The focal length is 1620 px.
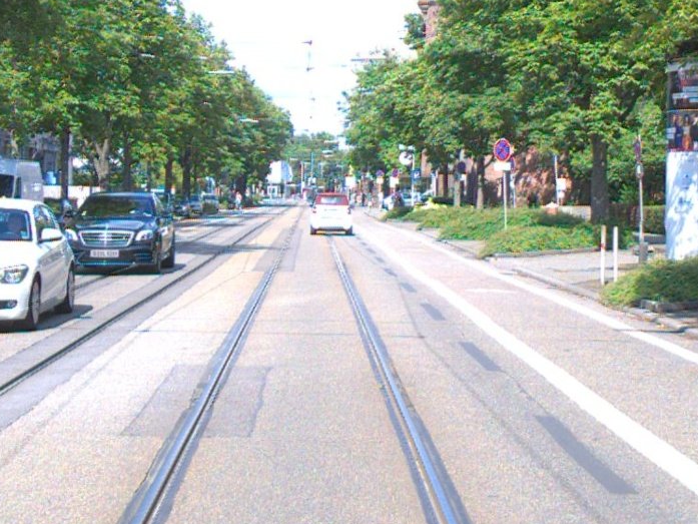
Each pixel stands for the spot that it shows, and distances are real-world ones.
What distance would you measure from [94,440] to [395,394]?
11.3 feet

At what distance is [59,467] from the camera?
9.05 meters

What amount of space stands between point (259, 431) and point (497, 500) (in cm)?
272

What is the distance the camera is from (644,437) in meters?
10.6

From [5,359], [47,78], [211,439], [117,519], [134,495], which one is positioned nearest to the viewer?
[117,519]

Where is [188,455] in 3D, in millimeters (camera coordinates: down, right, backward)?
(1097, -959, -9687)

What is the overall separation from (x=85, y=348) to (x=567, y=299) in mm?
11420

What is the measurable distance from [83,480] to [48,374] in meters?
5.12

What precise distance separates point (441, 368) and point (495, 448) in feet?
14.7

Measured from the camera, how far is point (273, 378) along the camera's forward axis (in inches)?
533

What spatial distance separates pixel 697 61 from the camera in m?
30.0

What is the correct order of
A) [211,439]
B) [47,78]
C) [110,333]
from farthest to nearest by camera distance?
[47,78], [110,333], [211,439]

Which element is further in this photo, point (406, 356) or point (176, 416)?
point (406, 356)

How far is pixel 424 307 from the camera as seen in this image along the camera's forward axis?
2250 cm

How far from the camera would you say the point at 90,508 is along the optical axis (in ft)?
25.8

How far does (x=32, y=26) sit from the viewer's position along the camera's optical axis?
40.6 metres

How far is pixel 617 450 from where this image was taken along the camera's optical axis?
395 inches

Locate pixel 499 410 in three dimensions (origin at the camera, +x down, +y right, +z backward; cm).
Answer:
(101, 107, -1166)

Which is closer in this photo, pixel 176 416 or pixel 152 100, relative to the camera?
pixel 176 416

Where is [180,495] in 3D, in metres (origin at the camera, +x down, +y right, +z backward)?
(1.15, -0.87, -8.39)

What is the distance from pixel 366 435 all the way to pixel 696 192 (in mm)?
20733

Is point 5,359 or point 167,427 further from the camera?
point 5,359

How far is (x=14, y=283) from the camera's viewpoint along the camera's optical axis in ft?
57.8
